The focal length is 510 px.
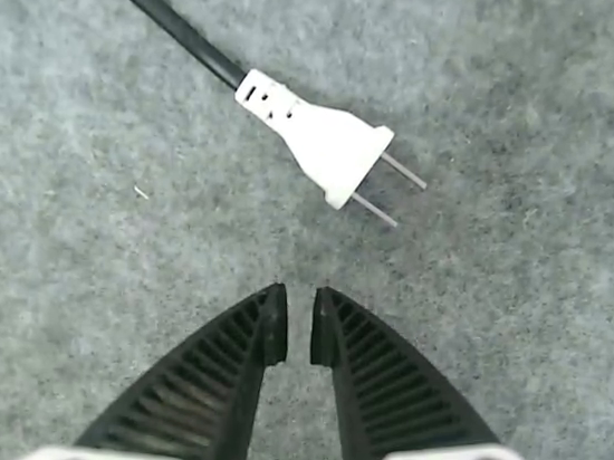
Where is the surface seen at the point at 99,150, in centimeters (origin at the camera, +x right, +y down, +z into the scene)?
(-5.4, -2.1, 13.4)

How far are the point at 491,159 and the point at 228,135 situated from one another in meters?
0.073

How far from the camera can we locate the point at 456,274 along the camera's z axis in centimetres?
14.5

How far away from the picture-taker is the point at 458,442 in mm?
84

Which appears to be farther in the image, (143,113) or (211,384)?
(143,113)

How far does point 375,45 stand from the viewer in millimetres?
134

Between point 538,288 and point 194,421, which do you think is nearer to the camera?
point 194,421

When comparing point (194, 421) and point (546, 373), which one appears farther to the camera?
point (546, 373)

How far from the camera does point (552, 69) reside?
137 millimetres

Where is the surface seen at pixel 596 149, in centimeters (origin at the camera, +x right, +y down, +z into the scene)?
(8.1, -2.3, 14.1)

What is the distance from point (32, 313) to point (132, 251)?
32mm

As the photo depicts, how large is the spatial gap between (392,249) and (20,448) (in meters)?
0.118

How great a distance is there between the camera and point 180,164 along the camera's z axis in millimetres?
136

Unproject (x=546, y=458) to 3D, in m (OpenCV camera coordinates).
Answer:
(0.073, 0.069, 0.155)

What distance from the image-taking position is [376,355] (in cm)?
10.7

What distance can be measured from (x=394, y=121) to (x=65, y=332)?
0.350ft

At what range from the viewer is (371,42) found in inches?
5.25

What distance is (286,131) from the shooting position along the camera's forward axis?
5.03 inches

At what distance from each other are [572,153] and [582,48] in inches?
1.12

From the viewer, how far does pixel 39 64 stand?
0.130m

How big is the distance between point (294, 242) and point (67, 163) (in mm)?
63
